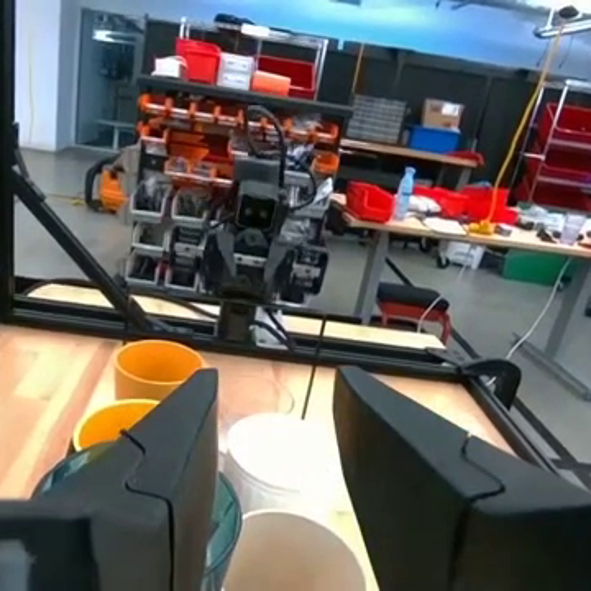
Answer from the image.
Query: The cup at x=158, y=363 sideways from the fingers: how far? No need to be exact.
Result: Left by 3 inches.
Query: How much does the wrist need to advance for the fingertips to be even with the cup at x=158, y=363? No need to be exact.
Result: 13 inches.
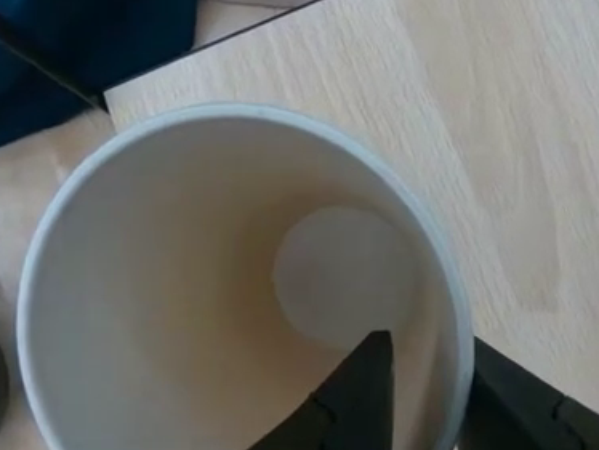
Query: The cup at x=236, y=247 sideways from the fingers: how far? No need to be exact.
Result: Left by 2 inches.
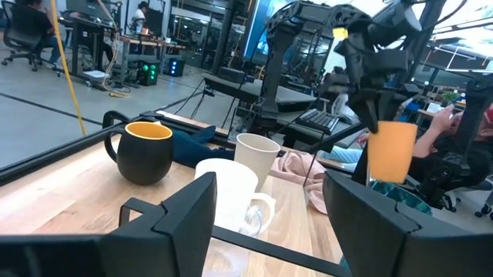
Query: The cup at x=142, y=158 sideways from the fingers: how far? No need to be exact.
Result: Left by 8 inches.
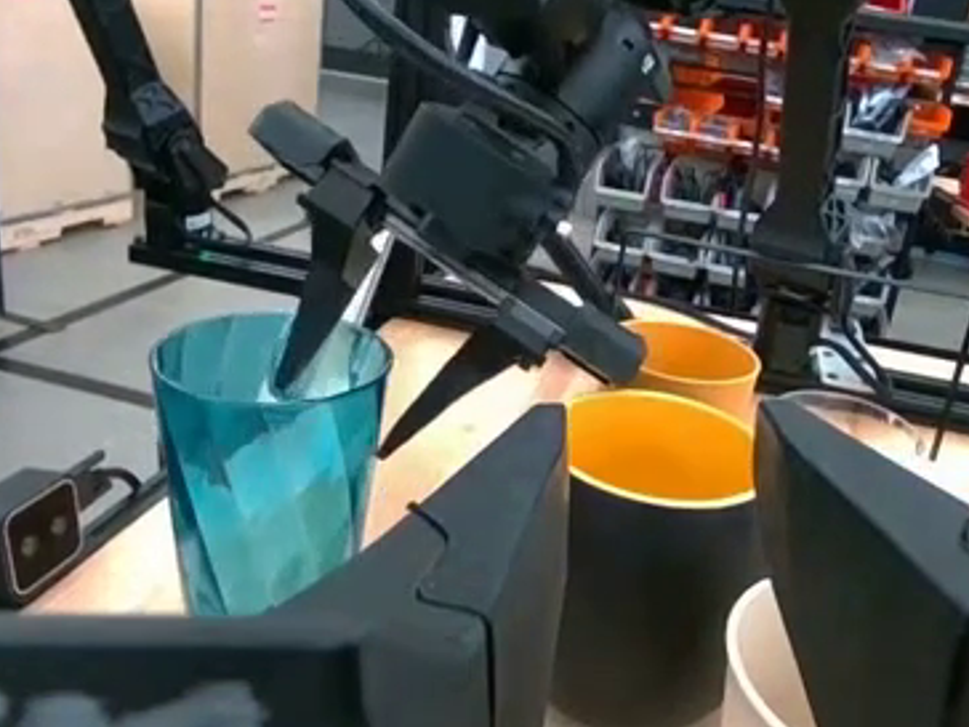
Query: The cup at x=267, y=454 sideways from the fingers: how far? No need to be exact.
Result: Left by 5 inches.
